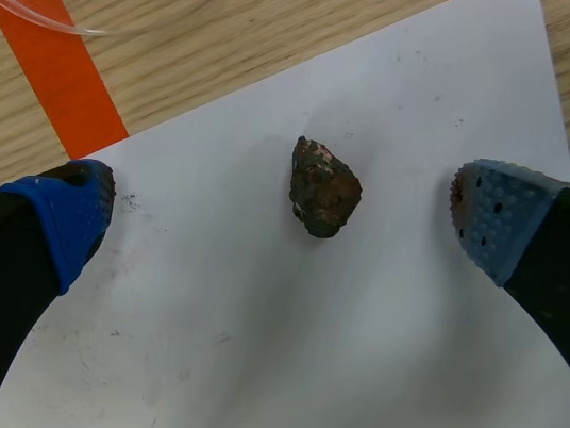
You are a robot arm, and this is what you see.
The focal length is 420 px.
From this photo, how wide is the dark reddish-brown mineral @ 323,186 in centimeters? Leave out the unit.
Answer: 2.0
